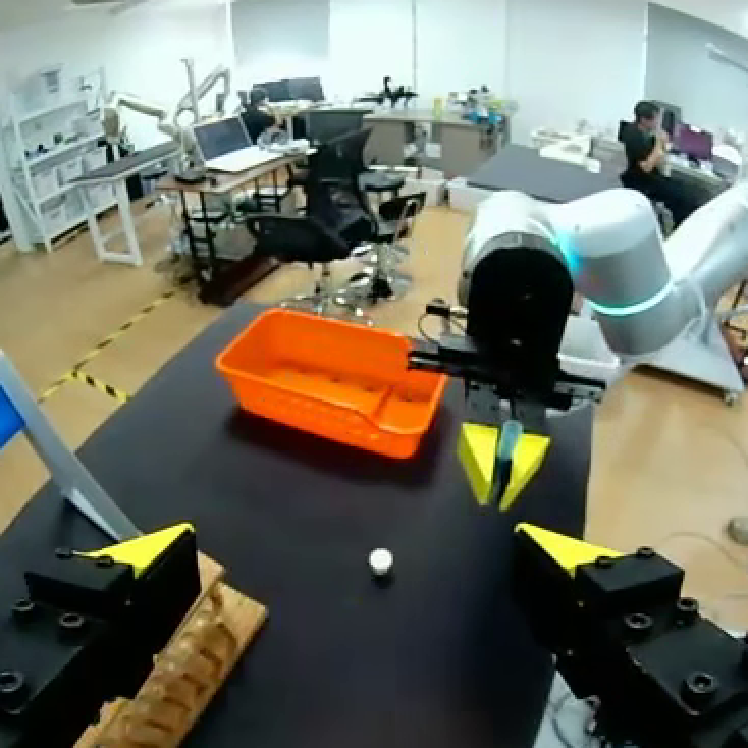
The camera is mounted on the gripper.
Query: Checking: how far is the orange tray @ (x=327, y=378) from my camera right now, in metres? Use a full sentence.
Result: The orange tray @ (x=327, y=378) lies at roughly 0.667 metres from the camera.
